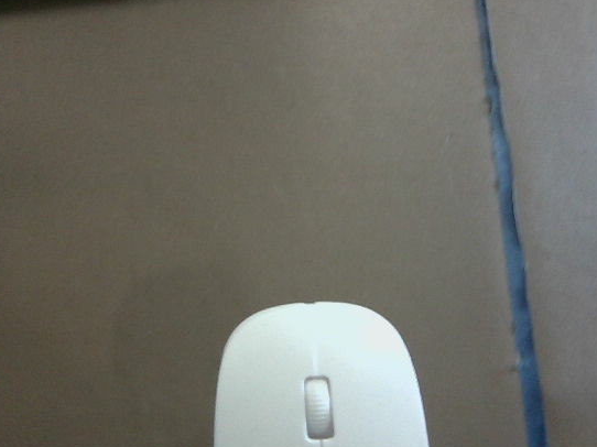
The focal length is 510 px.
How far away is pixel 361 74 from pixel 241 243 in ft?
0.347

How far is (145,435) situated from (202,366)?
0.035 meters

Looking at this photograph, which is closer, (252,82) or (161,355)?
(161,355)

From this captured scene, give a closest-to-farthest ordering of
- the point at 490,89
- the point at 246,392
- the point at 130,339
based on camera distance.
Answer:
the point at 246,392 → the point at 130,339 → the point at 490,89

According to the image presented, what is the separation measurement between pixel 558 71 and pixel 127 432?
0.277 m

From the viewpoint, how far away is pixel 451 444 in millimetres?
225

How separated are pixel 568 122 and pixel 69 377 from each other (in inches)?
10.63

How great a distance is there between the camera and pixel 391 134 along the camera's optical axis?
0.837ft

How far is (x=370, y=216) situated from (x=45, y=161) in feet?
0.494

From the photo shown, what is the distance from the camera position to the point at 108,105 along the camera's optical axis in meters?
0.238

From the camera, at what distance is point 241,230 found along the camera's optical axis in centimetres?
23.4

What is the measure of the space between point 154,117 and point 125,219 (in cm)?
5.1

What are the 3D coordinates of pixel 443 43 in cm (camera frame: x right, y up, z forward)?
(7.5, 9.4, 27.1)

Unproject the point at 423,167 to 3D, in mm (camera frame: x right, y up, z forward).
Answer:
(61, 27, 253)

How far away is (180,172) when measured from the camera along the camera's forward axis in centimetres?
23.6

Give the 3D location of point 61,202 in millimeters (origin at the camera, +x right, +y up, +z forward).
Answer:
(-105, 10, 225)

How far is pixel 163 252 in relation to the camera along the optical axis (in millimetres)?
226

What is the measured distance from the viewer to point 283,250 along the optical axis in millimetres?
234

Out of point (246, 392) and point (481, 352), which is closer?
point (246, 392)

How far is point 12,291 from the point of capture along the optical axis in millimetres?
214

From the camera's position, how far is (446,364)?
23.3 cm

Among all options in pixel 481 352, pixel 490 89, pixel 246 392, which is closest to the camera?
pixel 246 392

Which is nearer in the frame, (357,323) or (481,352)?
(357,323)
